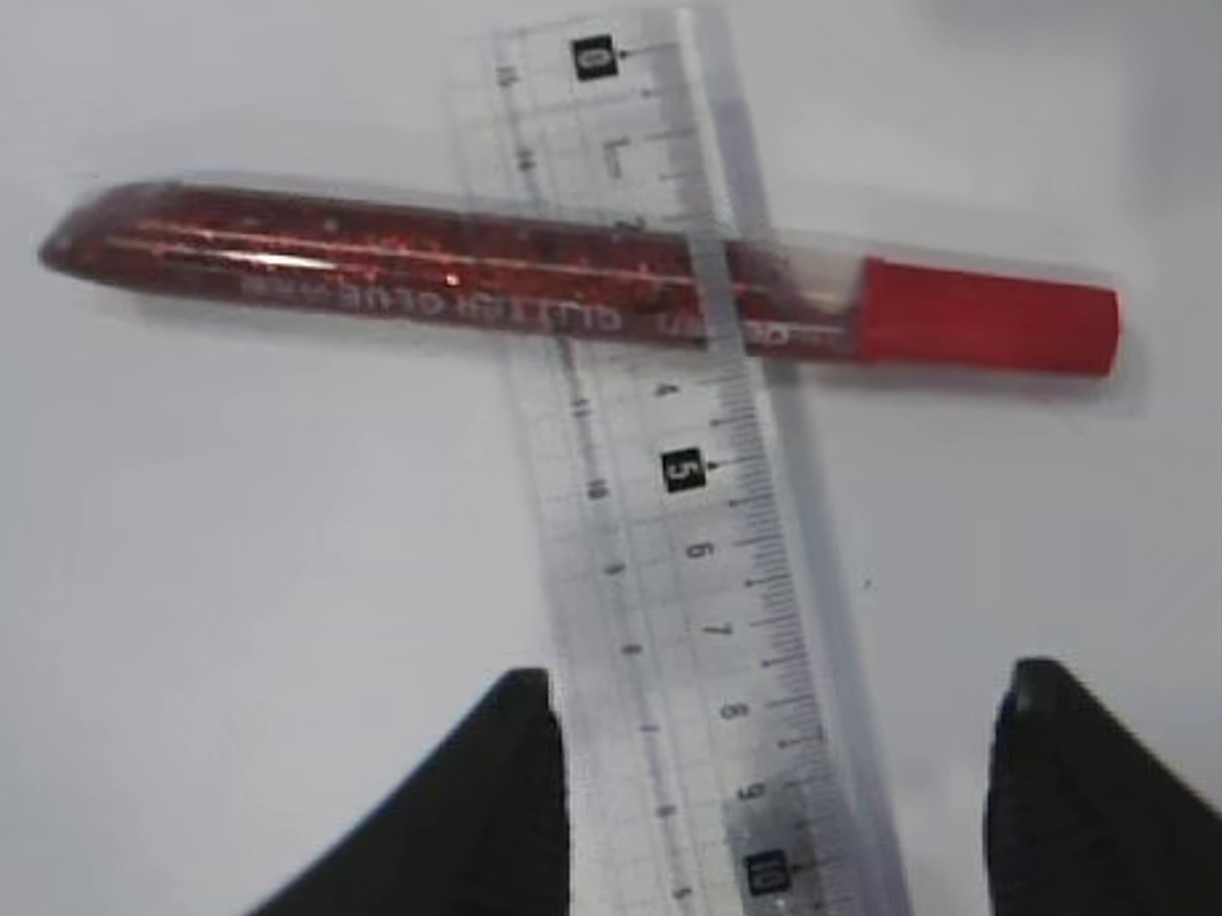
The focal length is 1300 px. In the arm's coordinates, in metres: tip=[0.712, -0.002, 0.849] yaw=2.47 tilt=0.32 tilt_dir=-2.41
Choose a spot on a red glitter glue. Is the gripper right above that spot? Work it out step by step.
Red glitter glue: pixel (571, 291)
Where the gripper would land: (745, 590)
Gap right in the picture ≈ -0.021 m
Gap up in the picture ≈ 0.037 m
Picture right, in the arm's axes = (cos(yaw), sin(yaw)) = (cos(2.47), sin(2.47)) = (-0.783, 0.622)
Picture up, in the arm's axes = (-sin(yaw), cos(yaw)) = (-0.622, -0.783)
Move = gap right · picture right + gap up · picture up = -0.021 · (-0.783, 0.622) + 0.037 · (-0.622, -0.783) = (-0.007, -0.042) m
New position = tip + move = (0.712, -0.002) + (-0.007, -0.042) = (0.705, -0.044) m
Distance to move = √((-0.007)² + (-0.042)²) = 0.043 m
Lined up (within 0.02 m)? 0.043 ≥ 0.02, so no
